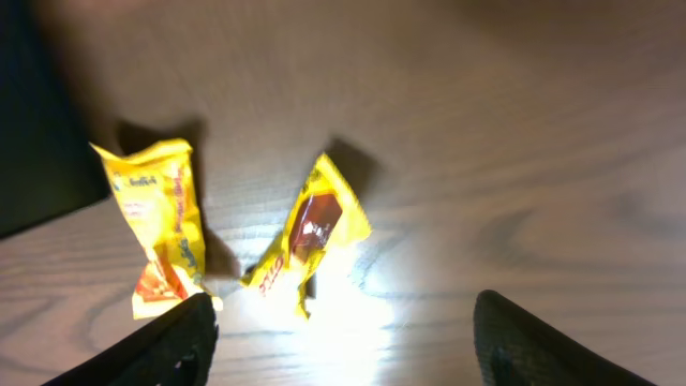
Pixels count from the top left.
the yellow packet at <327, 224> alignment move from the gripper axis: left by 8 mm, down by 30 mm
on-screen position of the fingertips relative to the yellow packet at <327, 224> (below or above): below
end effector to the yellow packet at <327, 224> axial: 103 mm
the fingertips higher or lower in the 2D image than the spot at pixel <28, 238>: lower
